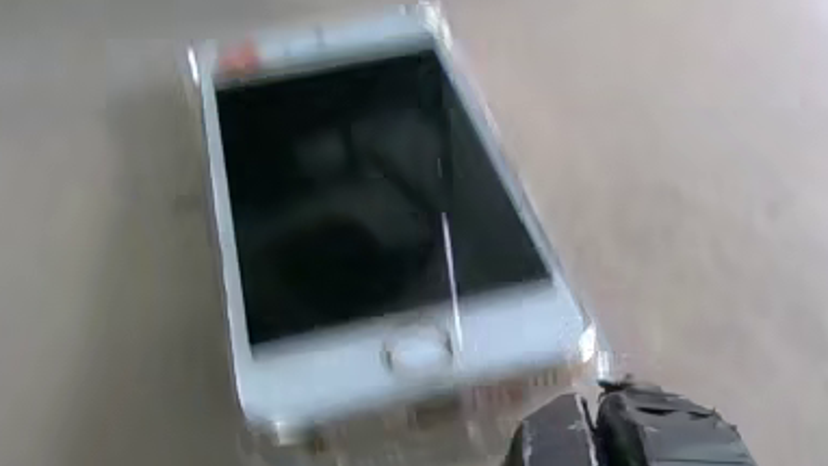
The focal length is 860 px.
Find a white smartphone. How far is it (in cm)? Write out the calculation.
Position in the image: (404, 308)
Endpoints: (222, 267), (532, 211)
Size in pixels = √((532 - 222)² + (267 - 211)²) = 315 px
True size ≈ 5.7 cm
Distance from the camera = focal length × true size / size in pixels = 860 × 5.7 / 315 = 15.6 cm
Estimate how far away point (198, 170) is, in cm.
18.2
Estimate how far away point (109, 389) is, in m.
0.14
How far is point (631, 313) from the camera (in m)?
0.15
